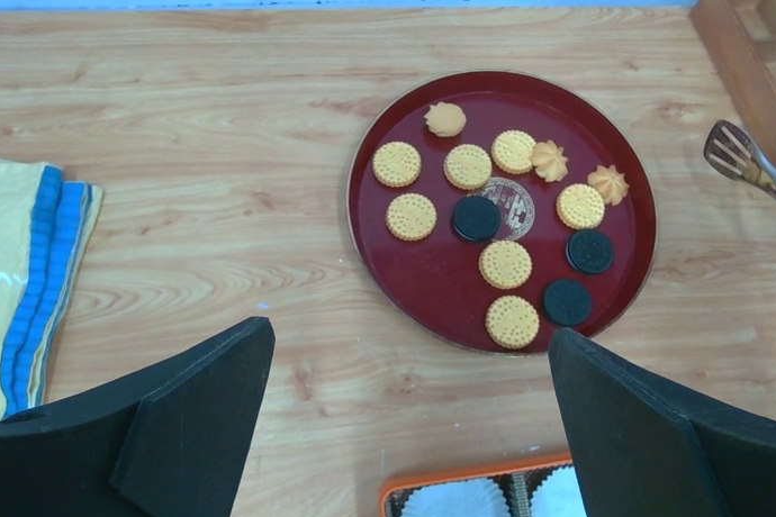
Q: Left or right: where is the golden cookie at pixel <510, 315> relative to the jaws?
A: Should be right.
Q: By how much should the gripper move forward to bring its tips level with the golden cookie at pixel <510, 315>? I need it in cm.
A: 17 centimetres along the approach axis.
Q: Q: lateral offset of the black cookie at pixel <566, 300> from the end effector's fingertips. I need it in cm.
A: 14 centimetres to the right.
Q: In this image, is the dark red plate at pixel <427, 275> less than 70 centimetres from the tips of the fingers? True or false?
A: true
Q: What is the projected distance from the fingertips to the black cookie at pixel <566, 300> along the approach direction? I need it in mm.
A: Looks like 190 millimetres.
